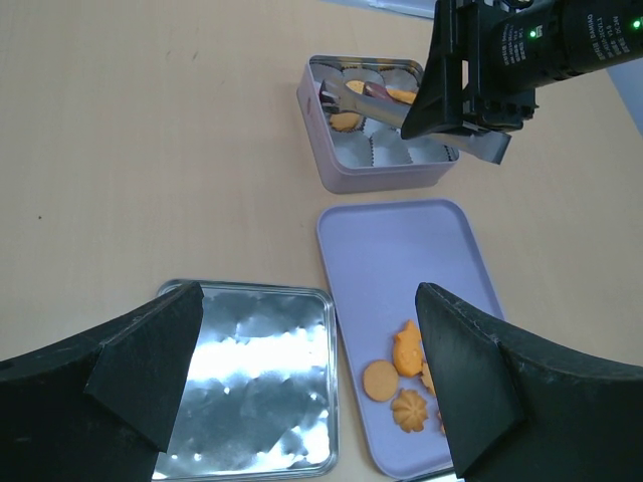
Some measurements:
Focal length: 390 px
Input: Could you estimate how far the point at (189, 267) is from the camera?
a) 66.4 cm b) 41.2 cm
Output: b
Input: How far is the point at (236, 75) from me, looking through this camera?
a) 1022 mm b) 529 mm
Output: b
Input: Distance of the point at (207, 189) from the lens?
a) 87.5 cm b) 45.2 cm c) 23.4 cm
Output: b
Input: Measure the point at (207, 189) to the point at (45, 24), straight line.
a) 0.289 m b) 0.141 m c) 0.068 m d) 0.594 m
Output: a
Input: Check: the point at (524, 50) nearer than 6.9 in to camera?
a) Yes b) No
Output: b
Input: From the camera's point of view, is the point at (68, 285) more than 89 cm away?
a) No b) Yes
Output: a
